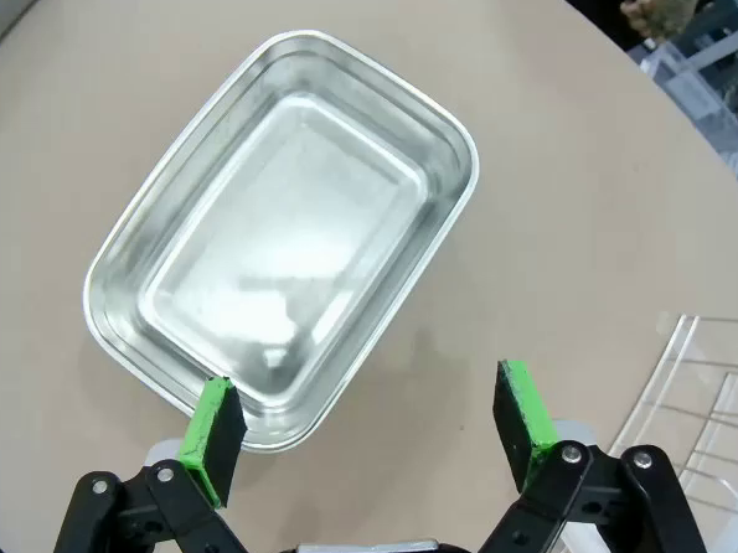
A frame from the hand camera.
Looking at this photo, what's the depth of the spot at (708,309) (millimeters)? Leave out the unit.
296
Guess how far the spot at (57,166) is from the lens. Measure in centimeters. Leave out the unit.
23.0
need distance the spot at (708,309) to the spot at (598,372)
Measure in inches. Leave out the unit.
5.3
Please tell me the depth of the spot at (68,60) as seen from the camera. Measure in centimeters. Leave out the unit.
23.9
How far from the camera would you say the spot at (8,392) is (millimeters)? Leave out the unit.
207
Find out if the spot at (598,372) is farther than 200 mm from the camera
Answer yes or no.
yes
